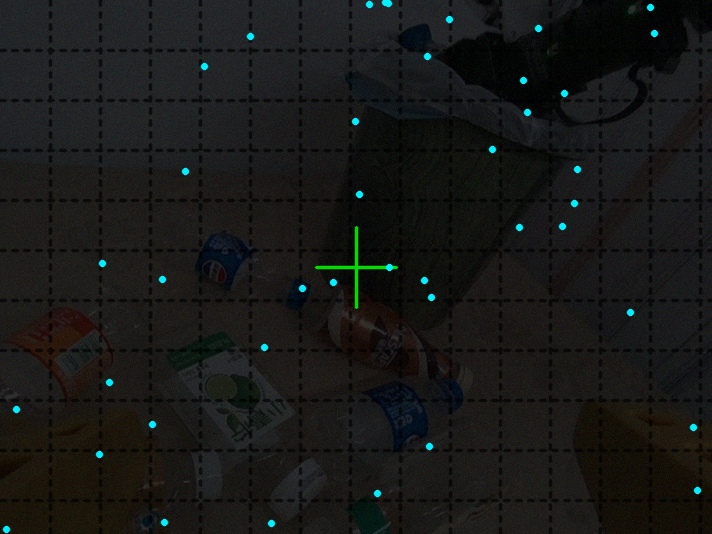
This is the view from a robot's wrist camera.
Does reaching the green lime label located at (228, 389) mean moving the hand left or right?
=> left
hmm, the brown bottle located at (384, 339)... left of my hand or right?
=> right
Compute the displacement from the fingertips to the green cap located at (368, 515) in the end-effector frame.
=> 0.4 inches right, then 7.5 inches down, then 4.2 inches forward
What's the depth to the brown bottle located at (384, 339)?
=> 16.0 inches
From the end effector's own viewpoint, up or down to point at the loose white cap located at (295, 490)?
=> down
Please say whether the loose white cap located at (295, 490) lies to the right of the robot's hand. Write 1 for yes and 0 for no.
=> 0
